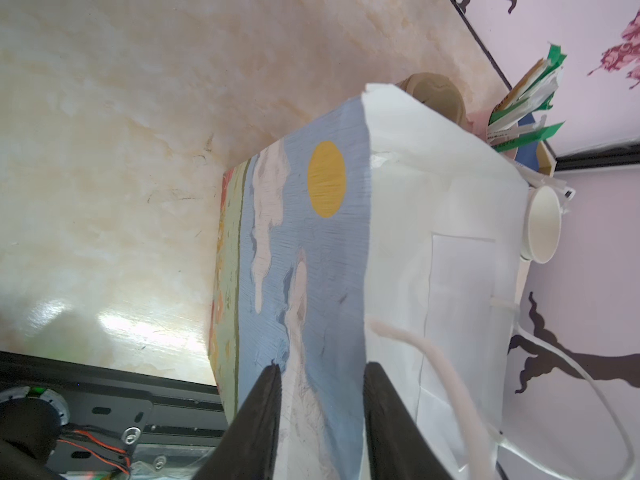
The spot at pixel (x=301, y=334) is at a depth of one hundred thirteen millimetres.
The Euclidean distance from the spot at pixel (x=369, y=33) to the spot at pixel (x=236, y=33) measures two hundred eleven millimetres.
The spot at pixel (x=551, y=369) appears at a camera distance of six hundred ninety-four millimetres.
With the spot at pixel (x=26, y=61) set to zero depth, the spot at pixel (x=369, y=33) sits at one hundred seventy-six millimetres.
